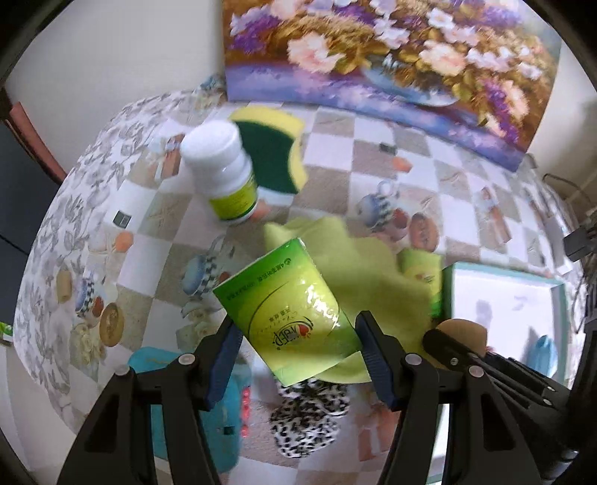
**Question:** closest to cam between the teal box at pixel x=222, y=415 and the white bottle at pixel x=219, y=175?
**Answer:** The teal box, I think.

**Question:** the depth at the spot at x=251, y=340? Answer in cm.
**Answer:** It's roughly 10.0 centimeters from the lens.

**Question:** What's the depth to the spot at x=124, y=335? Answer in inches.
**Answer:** Roughly 7.5 inches from the viewpoint.

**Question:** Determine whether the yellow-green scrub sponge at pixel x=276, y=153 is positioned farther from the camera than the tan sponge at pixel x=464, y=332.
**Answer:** yes

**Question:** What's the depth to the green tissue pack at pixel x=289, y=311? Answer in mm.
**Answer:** Somewhere near 98 millimeters.

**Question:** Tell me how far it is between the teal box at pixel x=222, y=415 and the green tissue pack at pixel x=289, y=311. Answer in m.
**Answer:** That's roughly 0.075 meters.

